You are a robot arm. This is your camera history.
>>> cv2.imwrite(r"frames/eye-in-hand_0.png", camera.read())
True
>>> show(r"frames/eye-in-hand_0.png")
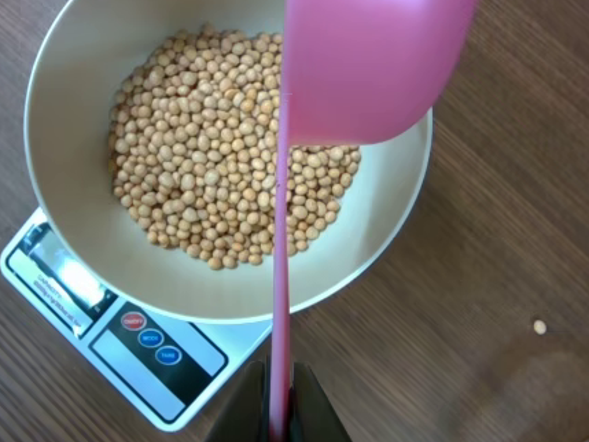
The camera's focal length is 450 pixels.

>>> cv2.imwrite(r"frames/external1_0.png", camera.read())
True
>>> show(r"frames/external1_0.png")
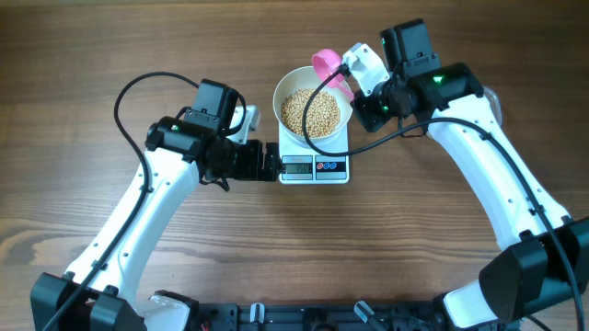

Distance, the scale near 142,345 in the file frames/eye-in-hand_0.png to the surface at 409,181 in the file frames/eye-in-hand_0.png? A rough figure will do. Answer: 18 centimetres.
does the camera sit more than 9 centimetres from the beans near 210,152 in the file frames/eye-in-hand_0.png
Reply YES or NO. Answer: YES.
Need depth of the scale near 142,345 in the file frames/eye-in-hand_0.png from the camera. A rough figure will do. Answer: 26 centimetres.
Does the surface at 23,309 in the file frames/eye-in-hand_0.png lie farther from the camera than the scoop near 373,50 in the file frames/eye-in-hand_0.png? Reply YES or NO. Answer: YES.
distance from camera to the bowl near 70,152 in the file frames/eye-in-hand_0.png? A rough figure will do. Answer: 20 centimetres.
